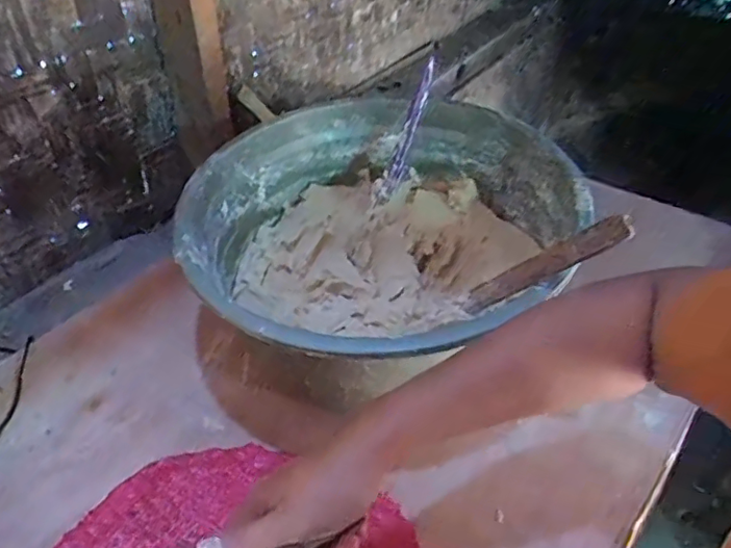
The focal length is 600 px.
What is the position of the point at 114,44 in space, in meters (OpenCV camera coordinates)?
(-0.362, -0.331, 0.860)

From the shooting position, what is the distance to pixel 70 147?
2.870 ft

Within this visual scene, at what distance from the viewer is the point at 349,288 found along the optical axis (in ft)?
2.423

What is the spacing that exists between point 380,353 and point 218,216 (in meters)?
0.317

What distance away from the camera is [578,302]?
424 millimetres

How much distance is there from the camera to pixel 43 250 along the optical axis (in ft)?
2.938

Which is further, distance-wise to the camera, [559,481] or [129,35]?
[129,35]

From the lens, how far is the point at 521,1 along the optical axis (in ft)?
5.522

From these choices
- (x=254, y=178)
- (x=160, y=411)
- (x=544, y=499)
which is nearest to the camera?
(x=544, y=499)

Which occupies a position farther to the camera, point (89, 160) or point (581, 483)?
point (89, 160)

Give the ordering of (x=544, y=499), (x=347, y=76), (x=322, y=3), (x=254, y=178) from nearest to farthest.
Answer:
(x=544, y=499)
(x=254, y=178)
(x=322, y=3)
(x=347, y=76)

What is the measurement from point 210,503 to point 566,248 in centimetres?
39.7

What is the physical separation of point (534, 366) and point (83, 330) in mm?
547

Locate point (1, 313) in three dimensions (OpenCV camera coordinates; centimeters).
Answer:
(-53.1, 5.8, 85.7)

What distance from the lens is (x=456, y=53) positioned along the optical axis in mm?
1560

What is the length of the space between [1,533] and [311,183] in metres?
0.523

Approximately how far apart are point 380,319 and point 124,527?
32.3 cm

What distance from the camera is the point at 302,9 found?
112.2cm

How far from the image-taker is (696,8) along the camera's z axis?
1571mm

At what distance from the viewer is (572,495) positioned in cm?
54.9

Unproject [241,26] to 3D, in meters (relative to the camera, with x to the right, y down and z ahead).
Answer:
(-0.213, -0.424, 1.028)

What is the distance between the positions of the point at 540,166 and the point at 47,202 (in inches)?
27.55

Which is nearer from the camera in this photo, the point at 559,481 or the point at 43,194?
the point at 559,481
